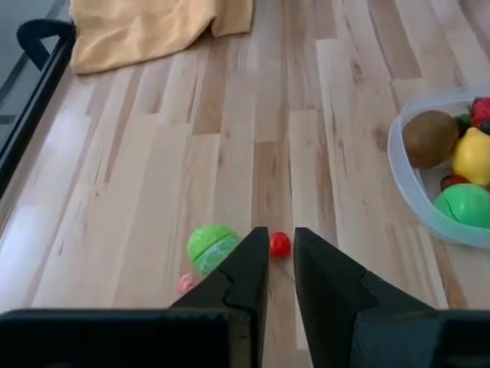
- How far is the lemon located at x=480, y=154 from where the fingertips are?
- 28.0 centimetres.
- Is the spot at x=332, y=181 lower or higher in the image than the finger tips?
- Higher.
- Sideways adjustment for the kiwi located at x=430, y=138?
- 15.6 centimetres to the right.
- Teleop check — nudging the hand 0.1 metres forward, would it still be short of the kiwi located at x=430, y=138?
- Yes.
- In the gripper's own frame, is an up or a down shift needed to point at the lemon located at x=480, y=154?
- Down.
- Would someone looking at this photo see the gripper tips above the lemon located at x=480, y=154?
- No.
